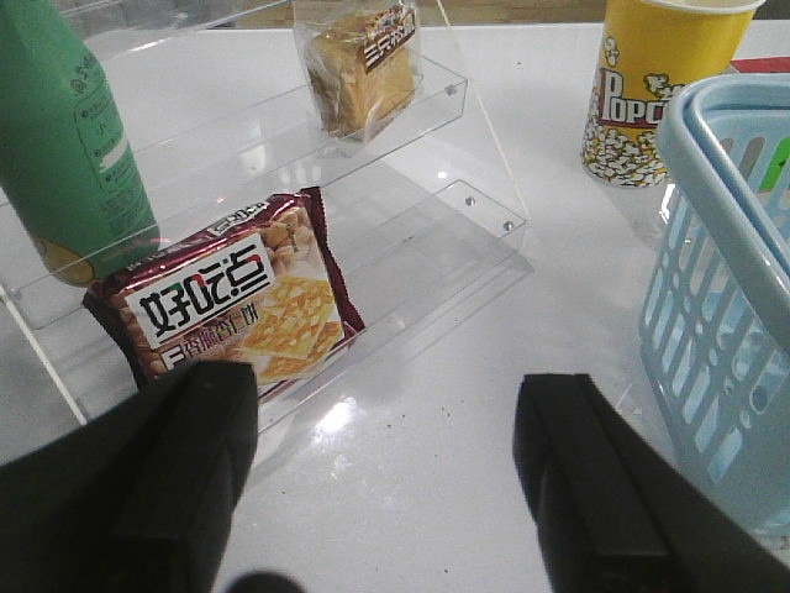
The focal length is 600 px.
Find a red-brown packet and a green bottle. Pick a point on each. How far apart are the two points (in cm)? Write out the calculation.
Red-brown packet: at (251, 290), depth ~ 35.5 cm
Green bottle: at (69, 178), depth ~ 30.0 cm
Gap in the image plane ~ 9.4 cm
Depth gap = 35.5 - 30.0 = 5.5 cm
Straight-line distance = sqrt(gap in the image plane**2 + depth gap**2) = sqrt(9.4**2 + 5.5**2) = 10.9 cm
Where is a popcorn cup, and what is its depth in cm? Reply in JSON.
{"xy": [662, 46], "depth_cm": 47.4}
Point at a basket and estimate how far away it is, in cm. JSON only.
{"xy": [714, 324], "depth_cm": 32.3}
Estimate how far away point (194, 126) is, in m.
0.656
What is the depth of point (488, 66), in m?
0.750
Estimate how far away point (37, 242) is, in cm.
32.6
